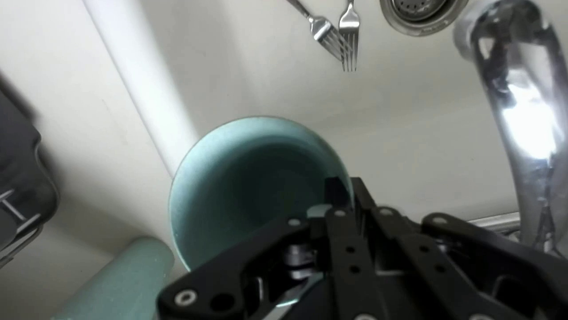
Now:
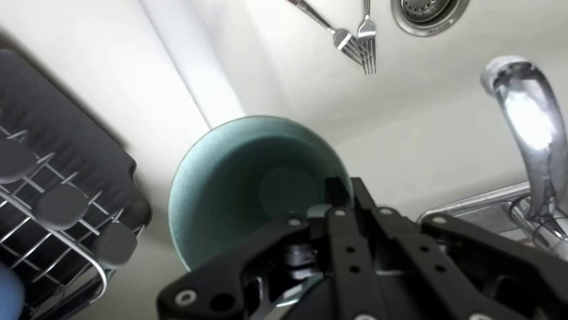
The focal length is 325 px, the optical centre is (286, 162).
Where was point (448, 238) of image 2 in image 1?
on the gripper
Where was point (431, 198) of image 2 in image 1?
hidden
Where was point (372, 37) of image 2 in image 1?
[355, 30]
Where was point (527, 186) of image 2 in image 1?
[517, 217]
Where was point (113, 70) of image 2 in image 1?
[18, 18]
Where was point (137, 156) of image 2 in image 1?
[46, 130]
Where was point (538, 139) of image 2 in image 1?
[536, 138]
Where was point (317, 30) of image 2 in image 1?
[293, 16]
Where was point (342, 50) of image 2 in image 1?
[319, 40]
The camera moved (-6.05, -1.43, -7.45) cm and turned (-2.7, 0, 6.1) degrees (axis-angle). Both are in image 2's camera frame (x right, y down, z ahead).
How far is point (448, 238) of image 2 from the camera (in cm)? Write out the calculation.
Same point in image 1: it moves with the camera, so can't triangulate
Depth by eye ~ 11.3 cm
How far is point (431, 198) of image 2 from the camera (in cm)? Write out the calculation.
Same point in image 1: hidden, so can't triangulate
Depth by eye ~ 41.6 cm
